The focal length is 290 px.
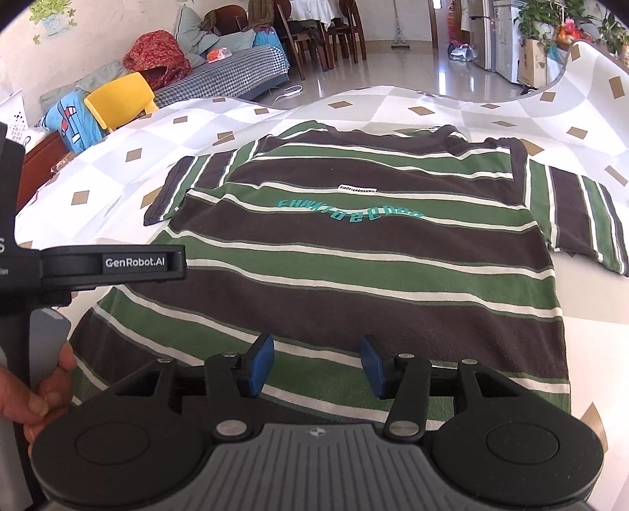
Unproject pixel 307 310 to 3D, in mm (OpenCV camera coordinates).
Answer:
(-6, 25, 194)

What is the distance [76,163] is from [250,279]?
2.448 ft

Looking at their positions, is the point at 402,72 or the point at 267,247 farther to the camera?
the point at 402,72

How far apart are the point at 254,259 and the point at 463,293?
0.533ft

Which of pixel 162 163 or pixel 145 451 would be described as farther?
pixel 162 163

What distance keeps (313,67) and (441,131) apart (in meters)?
2.484

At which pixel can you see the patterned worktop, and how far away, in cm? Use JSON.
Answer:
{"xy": [235, 117], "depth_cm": 77.1}

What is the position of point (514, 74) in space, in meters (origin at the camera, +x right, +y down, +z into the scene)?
(1.527, -1.538, 1.471)

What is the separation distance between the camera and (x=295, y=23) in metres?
1.748

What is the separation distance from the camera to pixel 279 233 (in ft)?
0.827

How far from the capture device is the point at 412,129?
385mm

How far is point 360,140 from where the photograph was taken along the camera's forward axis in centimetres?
33.4

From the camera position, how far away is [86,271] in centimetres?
11.2

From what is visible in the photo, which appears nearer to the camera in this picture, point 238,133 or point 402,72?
point 238,133

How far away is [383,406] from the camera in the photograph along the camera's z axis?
0.476ft

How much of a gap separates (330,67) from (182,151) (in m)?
2.305

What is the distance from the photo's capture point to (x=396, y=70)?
208.3 centimetres

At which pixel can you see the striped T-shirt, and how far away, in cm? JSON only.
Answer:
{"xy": [354, 251], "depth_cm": 22.4}

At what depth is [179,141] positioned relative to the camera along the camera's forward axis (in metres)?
0.671
